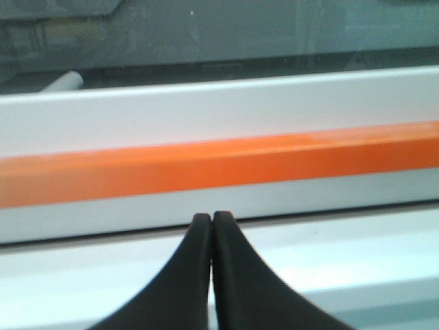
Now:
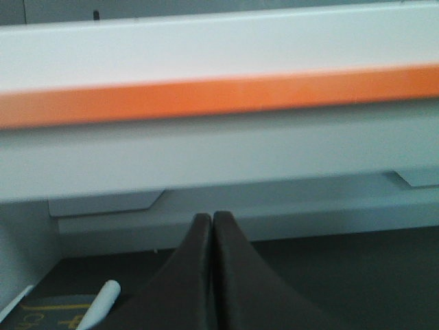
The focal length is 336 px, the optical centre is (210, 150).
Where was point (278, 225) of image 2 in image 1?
[249, 41]
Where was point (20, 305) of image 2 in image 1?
out of view
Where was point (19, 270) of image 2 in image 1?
out of view
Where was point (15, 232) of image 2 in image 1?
out of view
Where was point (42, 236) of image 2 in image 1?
out of view
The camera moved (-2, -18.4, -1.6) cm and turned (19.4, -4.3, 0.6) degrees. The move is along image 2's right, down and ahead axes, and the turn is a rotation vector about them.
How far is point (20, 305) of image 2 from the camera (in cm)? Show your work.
Match in image 1: out of view, so can't triangulate
Depth ≈ 67.4 cm
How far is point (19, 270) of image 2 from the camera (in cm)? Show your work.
Match in image 1: out of view, so can't triangulate
Depth ≈ 70.8 cm
